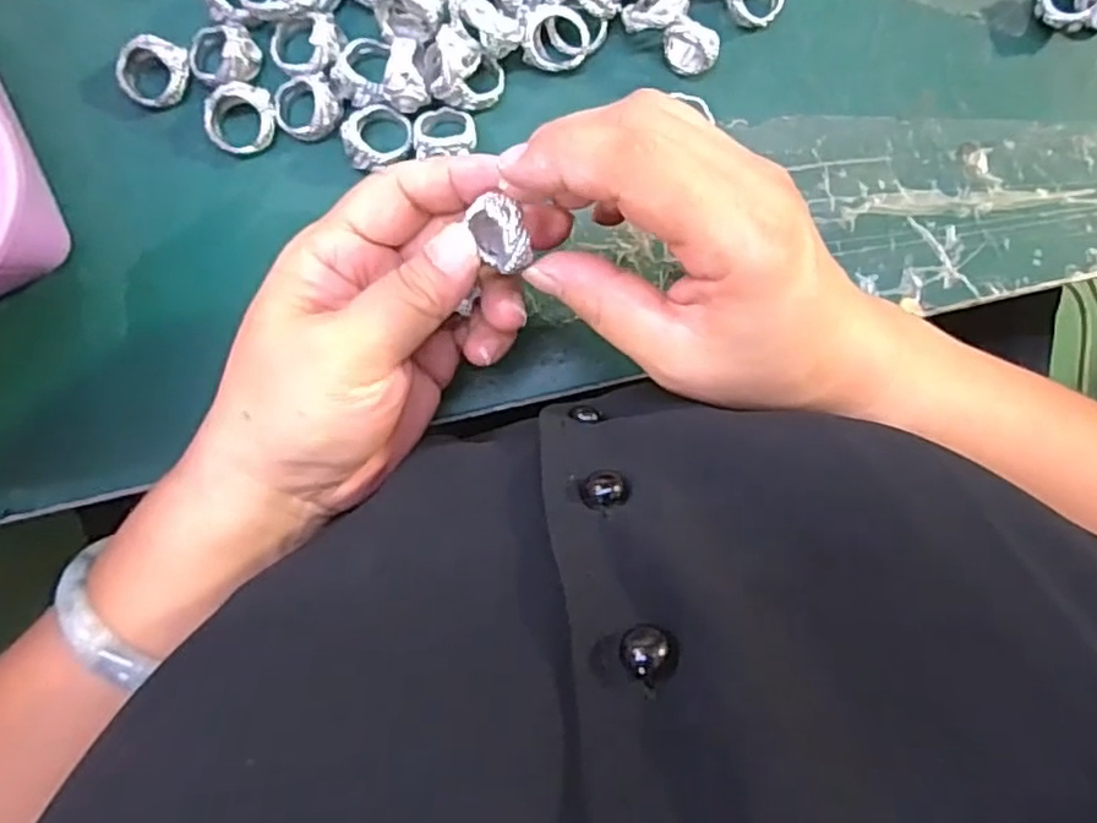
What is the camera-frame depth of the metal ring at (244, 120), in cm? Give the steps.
Opposite edges: (240, 82), (240, 157)
Actual size across the line of sight ≈ 3.1 cm
Size in pixels = 157 - 82 = 75 px
Focal length ≈ 730 px
Depth = focal length * actual size / size in pixels = 730 * 3.1 / 75 = 30.2 cm
